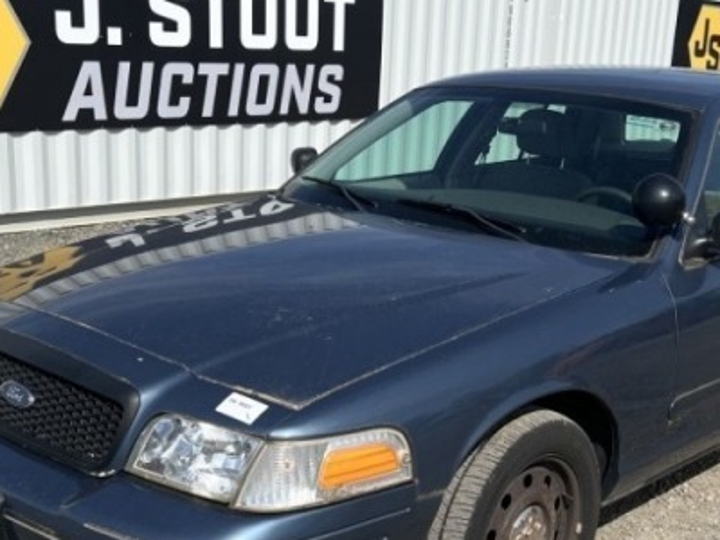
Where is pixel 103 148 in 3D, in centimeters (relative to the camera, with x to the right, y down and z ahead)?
(-206, -97, 871)

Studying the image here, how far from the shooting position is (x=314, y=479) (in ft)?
8.09

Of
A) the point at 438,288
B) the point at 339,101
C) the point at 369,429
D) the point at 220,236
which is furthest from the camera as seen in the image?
the point at 339,101

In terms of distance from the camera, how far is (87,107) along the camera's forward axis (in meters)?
8.52

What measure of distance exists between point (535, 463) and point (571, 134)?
1426mm

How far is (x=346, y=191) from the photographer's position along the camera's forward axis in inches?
163

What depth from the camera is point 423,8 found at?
1072cm

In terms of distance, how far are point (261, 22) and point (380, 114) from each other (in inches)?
200

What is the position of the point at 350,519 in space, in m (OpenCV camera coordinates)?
(-0.02, 0.59, 2.51)

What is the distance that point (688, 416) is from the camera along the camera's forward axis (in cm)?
360

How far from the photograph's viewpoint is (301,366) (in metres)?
2.66

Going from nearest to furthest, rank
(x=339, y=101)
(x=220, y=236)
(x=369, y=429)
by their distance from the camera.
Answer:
(x=369, y=429) → (x=220, y=236) → (x=339, y=101)

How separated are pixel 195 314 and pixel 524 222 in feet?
4.19

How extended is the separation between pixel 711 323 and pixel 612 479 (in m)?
0.65

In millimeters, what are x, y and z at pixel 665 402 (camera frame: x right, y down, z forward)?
(992, 430, 3443)

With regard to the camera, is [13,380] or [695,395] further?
[695,395]

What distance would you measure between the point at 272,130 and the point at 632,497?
630cm

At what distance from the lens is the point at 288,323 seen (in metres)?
2.86

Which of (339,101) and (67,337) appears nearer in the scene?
(67,337)

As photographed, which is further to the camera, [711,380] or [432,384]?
[711,380]

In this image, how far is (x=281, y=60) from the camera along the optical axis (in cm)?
967

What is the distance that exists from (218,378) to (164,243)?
3.71 ft

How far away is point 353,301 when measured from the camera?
9.85 feet
